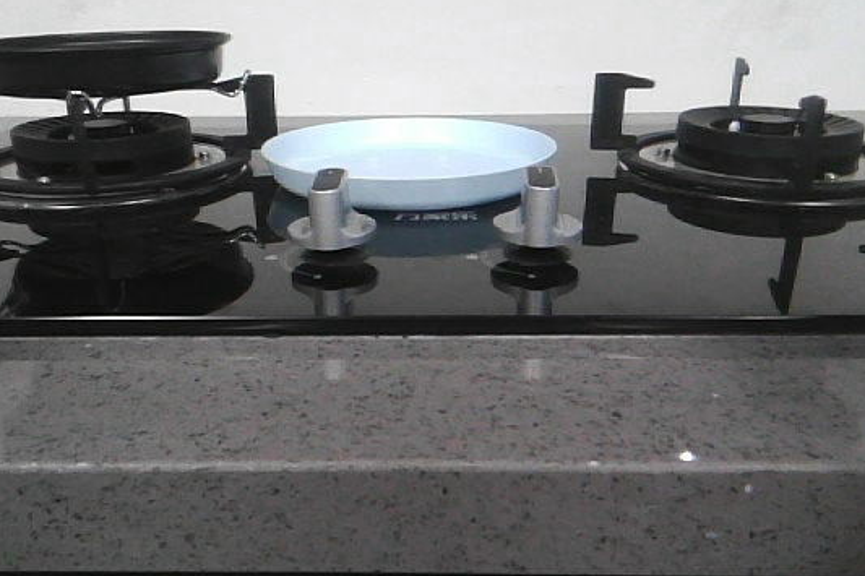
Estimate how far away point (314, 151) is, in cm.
55.4
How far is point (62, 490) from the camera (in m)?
0.24
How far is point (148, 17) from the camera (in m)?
0.76
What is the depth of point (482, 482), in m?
0.23
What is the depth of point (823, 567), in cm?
24.3
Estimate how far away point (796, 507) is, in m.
0.24
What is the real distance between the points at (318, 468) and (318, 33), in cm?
62.3
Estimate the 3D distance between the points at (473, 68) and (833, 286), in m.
0.44
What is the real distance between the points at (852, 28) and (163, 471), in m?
0.78
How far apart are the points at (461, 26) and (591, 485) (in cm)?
61.8
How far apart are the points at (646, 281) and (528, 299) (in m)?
0.52
